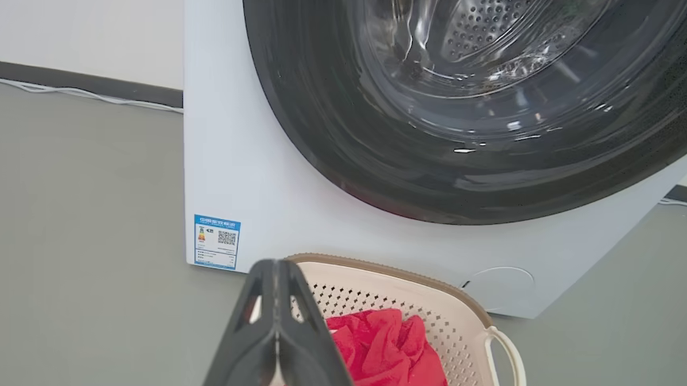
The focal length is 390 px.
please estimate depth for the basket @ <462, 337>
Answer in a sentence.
Seen from the camera, the basket @ <462, 337> lies at a depth of 53.3 cm.
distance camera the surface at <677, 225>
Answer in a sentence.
Judging by eye, the surface at <677, 225> is 123.6 cm from the camera.
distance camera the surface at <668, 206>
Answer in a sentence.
Seen from the camera, the surface at <668, 206> lies at a depth of 130.4 cm.
